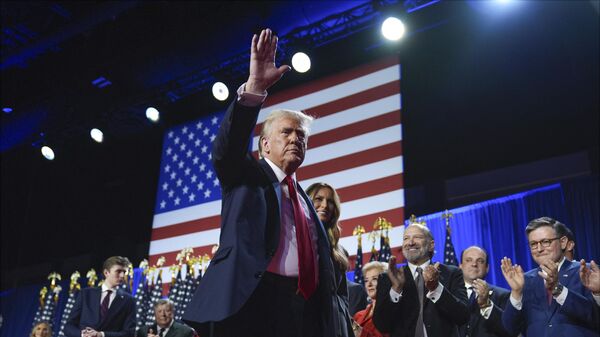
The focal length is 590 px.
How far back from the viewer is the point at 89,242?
11.3 metres

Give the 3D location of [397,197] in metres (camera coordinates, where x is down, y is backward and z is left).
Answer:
(0.29, -5.82, -0.96)

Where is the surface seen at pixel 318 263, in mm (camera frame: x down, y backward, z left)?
(283, -1757, -55)

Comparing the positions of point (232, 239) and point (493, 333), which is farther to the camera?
point (493, 333)

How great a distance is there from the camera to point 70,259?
11.9 m

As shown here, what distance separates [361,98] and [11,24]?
435 cm

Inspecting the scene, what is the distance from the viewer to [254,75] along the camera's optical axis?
166 cm

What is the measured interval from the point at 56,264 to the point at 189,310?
11579 mm

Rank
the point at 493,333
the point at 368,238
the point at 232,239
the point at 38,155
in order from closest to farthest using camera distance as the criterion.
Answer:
the point at 232,239 < the point at 493,333 < the point at 368,238 < the point at 38,155

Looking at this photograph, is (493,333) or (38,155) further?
(38,155)

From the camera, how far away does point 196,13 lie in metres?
6.78

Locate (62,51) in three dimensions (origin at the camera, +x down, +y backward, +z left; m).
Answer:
(-1.56, -7.88, 3.17)

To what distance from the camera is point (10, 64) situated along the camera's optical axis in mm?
7922

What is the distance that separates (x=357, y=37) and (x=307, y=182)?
5.91ft

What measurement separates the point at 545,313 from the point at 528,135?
4.35 m

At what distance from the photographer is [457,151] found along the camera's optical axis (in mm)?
7484

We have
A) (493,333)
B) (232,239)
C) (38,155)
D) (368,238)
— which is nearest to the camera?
(232,239)

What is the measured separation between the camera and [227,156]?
1637 millimetres

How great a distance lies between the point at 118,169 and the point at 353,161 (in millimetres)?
5496

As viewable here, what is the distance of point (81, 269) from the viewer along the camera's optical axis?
37.8 feet

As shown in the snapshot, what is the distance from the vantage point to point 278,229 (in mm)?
1673

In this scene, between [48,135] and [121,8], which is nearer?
[121,8]

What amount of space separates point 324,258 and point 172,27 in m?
5.67
